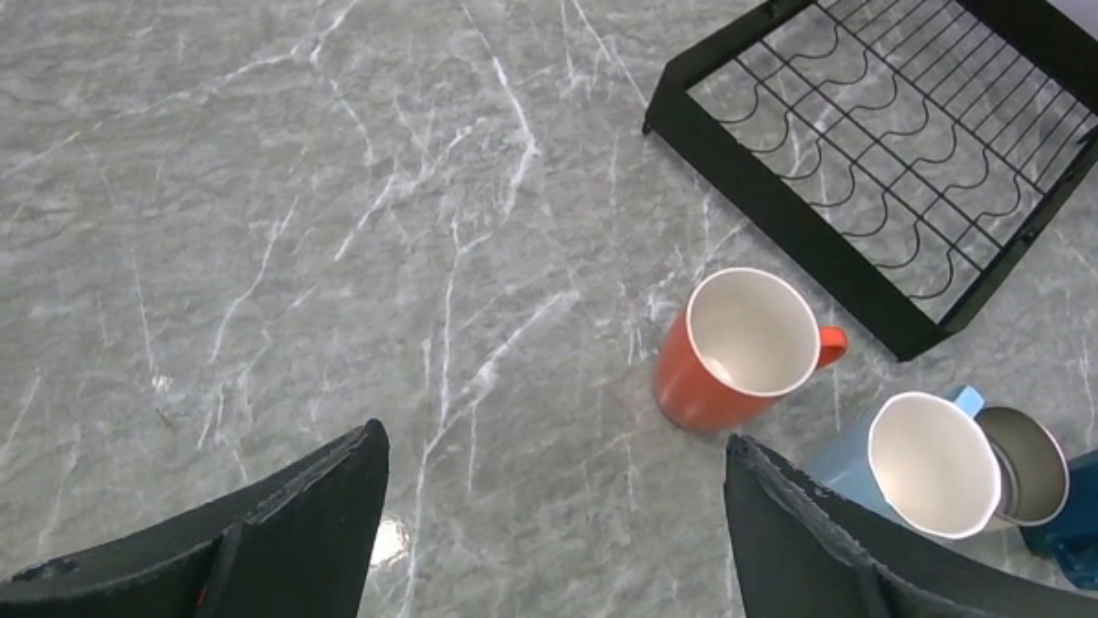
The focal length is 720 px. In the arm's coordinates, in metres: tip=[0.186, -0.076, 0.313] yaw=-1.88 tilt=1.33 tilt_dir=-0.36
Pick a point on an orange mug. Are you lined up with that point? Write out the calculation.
Orange mug: at (743, 347)
Going straight down, the gripper lands at: (461, 608)
Offset right in the picture ≈ 0.170 m
Offset up in the picture ≈ 0.169 m
Picture right, in the arm's axes = (cos(yaw), sin(yaw)) = (cos(-1.88), sin(-1.88)) = (-0.304, -0.953)
Picture up, in the arm's axes = (-sin(yaw), cos(yaw)) = (0.953, -0.304)
Move = offset right * picture right + offset up * picture up = 0.170 * (-0.304, -0.953) + 0.169 * (0.953, -0.304) = (0.109, -0.213) m
Goal = tip + move = (0.186, -0.076) + (0.109, -0.213) = (0.295, -0.289) m
Length of the move = sqrt(0.109^2 + (-0.213)^2) = 0.239 m
Lined up (within 0.02 m)? 0.239 >= 0.02, so no
